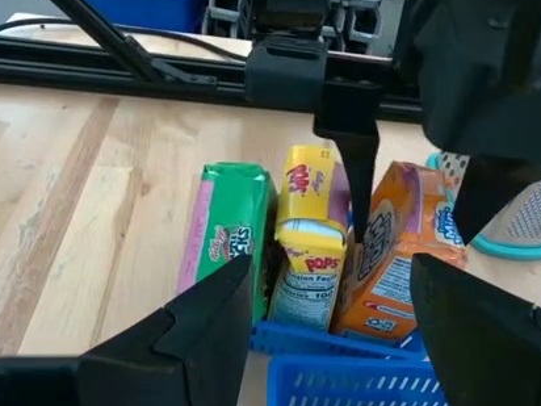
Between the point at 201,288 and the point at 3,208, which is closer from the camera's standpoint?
the point at 201,288

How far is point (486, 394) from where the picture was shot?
0.07 metres

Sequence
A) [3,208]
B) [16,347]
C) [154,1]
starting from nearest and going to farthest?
[16,347], [3,208], [154,1]

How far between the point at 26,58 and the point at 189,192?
0.912 ft

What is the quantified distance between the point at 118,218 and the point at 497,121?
1.032 feet

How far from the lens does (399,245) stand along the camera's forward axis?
8.22 inches

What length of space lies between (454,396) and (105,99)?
487 millimetres

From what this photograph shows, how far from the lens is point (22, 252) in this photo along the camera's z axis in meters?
0.33

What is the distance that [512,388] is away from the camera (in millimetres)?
63

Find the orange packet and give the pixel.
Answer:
(401, 262)

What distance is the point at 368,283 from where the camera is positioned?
0.746ft

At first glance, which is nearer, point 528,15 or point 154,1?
point 528,15

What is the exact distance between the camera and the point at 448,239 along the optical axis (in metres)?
0.21

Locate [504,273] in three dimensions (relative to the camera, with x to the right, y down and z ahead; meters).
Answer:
(0.214, 0.065, 0.375)

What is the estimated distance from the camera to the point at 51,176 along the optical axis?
15.33 inches

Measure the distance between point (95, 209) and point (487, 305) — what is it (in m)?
0.35

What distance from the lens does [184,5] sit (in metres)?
1.87

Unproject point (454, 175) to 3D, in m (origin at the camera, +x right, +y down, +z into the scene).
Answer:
(0.182, -0.027, 0.406)
